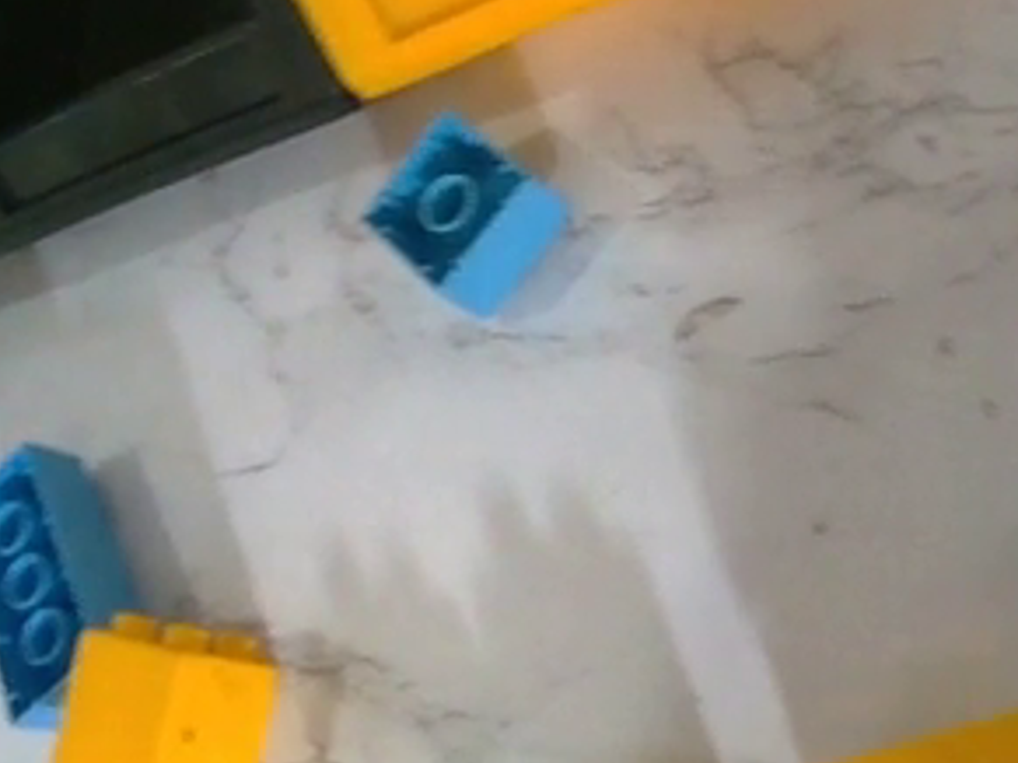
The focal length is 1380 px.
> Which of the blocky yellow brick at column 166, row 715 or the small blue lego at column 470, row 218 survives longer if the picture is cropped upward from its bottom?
the small blue lego
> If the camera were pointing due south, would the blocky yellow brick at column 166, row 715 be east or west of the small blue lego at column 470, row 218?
east
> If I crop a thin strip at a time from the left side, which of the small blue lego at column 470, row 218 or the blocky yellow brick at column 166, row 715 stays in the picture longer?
the small blue lego
